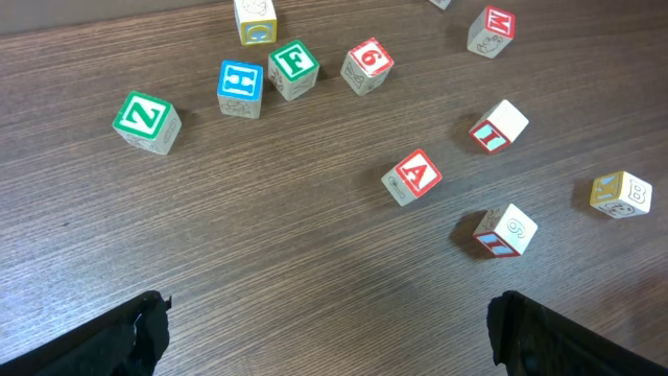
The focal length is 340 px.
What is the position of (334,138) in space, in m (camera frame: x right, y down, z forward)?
(-0.001, -0.042, 0.283)

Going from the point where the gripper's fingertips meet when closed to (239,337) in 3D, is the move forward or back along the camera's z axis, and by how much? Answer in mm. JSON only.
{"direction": "forward", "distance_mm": 135}

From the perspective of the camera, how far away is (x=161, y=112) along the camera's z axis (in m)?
0.229

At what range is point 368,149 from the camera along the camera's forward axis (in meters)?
0.286

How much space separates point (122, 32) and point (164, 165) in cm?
11.9

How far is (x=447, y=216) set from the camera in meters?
0.284

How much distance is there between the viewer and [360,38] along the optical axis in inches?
12.35

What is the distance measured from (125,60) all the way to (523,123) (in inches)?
12.99

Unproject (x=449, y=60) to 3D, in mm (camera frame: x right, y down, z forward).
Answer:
(111, -125, 328)

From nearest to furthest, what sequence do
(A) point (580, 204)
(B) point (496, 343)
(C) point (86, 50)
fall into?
(B) point (496, 343), (C) point (86, 50), (A) point (580, 204)

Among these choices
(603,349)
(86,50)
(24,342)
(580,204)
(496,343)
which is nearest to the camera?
(603,349)

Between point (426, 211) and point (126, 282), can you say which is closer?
point (126, 282)

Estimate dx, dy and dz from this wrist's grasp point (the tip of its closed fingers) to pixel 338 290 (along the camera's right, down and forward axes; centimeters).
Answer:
(0.3, 4.2, 15.6)

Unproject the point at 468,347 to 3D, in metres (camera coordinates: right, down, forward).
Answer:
(0.102, 0.122, 0.259)

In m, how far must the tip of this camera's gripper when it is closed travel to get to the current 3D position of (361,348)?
0.171

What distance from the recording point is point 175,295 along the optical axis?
0.229m

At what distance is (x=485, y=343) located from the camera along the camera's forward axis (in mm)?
263

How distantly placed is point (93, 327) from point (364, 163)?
0.230 m

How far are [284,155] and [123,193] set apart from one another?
11.8 cm

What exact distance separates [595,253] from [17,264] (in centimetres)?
45.0

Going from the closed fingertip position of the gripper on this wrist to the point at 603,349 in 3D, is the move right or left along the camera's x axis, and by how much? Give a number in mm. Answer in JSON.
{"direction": "right", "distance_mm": 51}

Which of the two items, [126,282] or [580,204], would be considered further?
[580,204]

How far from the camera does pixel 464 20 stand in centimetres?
34.6

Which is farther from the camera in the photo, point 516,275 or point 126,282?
point 516,275

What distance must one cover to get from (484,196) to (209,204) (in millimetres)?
229

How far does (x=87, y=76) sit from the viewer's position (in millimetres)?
255

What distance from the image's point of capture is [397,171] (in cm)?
25.4
